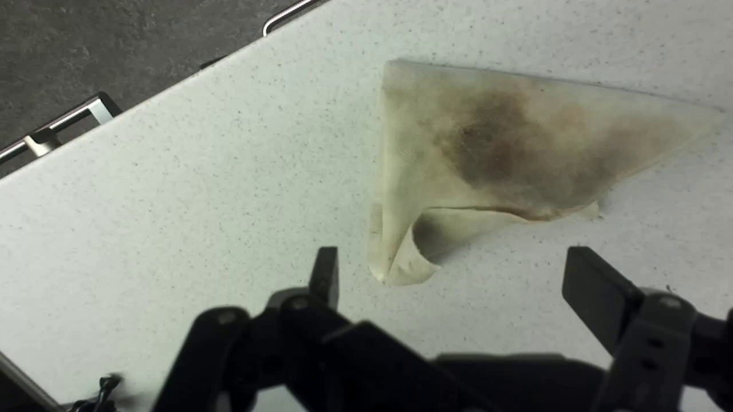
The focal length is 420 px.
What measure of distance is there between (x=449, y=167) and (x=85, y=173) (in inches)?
11.59

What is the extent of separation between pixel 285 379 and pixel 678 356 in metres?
0.09

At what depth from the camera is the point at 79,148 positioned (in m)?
0.34

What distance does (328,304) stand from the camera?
4.99 inches

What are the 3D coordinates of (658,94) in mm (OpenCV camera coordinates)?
(185, -71, 267)

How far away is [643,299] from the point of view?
0.390ft

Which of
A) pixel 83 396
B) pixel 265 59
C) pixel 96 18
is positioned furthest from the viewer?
pixel 96 18

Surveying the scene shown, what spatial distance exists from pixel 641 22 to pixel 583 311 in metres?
0.20

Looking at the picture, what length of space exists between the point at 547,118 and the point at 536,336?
0.682 feet

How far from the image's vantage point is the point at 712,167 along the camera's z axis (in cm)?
28.5

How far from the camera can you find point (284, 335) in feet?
0.37

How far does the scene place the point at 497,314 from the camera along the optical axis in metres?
0.36

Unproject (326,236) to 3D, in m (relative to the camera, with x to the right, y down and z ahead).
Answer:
(-0.035, 0.024, 0.349)

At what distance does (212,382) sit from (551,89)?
0.25 m

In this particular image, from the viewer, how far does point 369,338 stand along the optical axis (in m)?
0.09

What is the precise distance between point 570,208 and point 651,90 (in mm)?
88

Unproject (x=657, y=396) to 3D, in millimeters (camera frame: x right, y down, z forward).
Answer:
(51, 34, 74)

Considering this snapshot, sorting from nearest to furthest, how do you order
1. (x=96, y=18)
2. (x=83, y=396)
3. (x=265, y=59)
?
(x=265, y=59)
(x=83, y=396)
(x=96, y=18)

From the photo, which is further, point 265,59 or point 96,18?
point 96,18

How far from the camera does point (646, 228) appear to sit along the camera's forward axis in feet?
1.02

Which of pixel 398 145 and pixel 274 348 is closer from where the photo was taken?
pixel 274 348

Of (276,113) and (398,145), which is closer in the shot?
(398,145)

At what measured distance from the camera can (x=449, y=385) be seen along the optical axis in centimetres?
7.7
